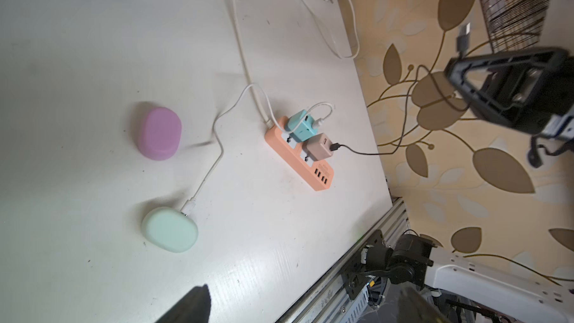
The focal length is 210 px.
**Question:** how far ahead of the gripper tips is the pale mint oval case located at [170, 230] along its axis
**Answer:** approx. 12.6 centimeters

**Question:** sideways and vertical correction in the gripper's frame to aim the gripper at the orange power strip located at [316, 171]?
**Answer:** right by 2.5 centimeters, down by 9.1 centimeters

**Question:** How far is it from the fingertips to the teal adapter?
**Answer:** approx. 29.2 centimeters

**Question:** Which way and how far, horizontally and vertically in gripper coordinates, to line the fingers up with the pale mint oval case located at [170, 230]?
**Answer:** left by 15.0 centimeters, down by 6.9 centimeters

